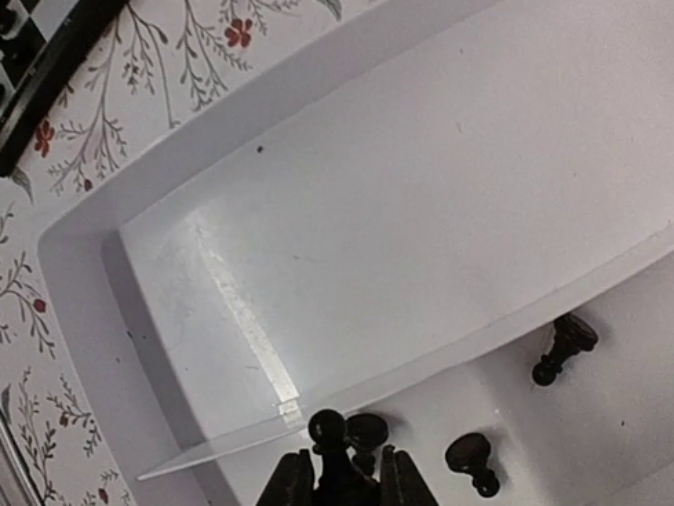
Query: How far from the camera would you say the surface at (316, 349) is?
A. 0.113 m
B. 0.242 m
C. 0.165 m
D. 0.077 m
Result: C
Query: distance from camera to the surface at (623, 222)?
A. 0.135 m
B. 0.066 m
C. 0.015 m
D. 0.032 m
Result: A
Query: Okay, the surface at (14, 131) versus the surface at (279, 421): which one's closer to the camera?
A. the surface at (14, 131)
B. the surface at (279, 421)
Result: B
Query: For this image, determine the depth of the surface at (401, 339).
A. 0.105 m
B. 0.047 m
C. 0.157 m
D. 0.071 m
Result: C
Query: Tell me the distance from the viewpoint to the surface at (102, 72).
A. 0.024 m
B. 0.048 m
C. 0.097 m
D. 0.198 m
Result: D
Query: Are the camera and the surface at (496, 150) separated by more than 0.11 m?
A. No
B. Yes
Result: B
